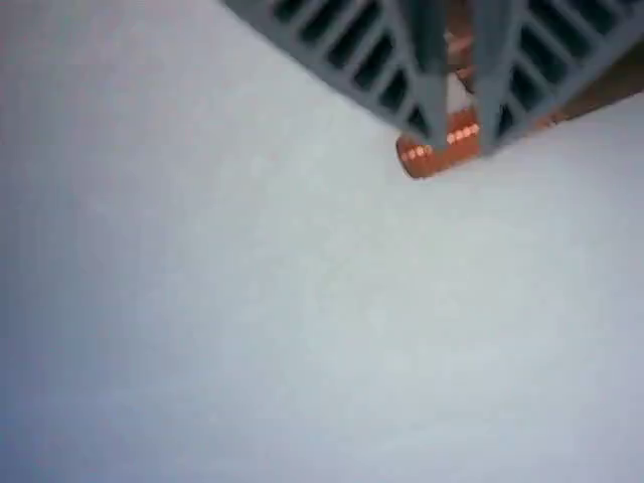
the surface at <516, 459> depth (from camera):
14.9 cm.
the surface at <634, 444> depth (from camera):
14.8 cm.
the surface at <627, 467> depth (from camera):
14.5 cm.
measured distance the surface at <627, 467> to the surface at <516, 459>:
3.5 cm.
